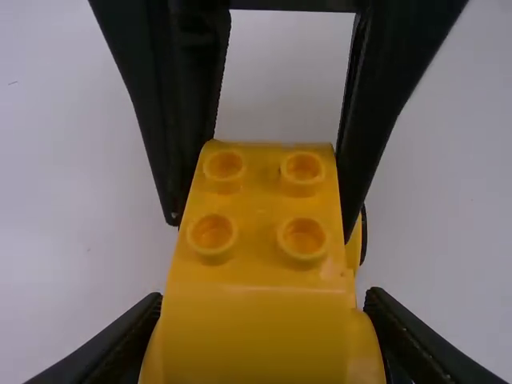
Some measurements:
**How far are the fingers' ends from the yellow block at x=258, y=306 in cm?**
4.2

